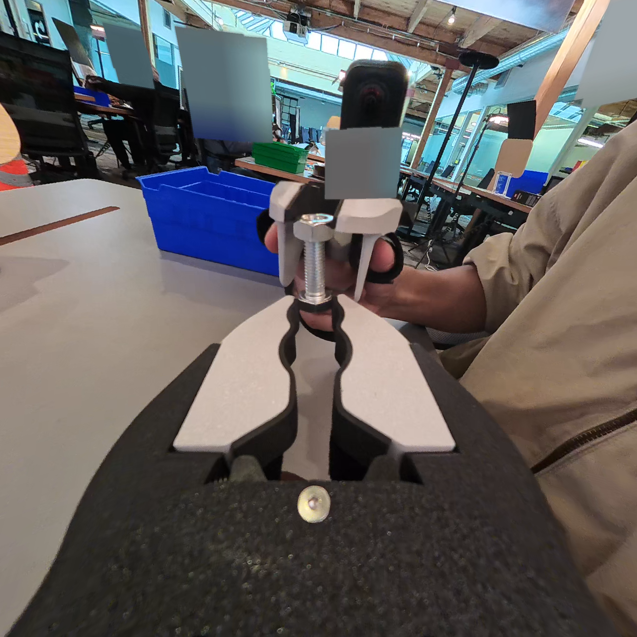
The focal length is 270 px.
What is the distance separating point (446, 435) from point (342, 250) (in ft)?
0.481

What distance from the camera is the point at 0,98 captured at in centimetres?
175.0

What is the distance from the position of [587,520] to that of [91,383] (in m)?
0.401

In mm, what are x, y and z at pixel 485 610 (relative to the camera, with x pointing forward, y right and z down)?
(38, 24, 41)

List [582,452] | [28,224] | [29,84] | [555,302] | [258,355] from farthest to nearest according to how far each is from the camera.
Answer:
[29,84] → [28,224] → [555,302] → [582,452] → [258,355]

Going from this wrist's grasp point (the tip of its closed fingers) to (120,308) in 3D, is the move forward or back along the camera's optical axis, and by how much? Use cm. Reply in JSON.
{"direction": "forward", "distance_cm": 15.0}

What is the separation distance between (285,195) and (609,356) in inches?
11.29

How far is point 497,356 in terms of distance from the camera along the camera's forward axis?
0.295m

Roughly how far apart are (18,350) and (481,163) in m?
5.887

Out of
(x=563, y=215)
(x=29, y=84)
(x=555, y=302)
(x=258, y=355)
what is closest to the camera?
(x=258, y=355)

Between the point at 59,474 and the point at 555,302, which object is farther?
the point at 555,302

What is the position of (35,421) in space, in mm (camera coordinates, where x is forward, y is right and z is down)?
(183, -194, 71)

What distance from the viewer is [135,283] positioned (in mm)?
337

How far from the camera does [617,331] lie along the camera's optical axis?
0.218 meters

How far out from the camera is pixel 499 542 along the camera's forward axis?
0.146 feet

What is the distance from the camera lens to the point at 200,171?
1.667 ft

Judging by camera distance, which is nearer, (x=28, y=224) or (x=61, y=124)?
(x=28, y=224)

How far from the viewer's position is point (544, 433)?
24.7 centimetres

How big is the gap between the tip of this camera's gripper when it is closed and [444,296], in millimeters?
250

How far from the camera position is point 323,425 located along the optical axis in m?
0.227

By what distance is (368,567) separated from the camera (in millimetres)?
42

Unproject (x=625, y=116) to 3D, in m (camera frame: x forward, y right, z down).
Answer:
(3.838, 4.414, -2.894)

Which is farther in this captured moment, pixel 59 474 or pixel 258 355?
pixel 59 474

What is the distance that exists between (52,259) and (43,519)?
1.083 ft

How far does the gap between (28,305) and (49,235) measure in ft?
0.631

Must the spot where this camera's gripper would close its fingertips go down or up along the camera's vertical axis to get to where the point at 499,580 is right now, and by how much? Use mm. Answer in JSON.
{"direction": "down", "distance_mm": 49}

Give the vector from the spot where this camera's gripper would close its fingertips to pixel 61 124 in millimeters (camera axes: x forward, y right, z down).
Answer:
(1906, -1972, -1475)
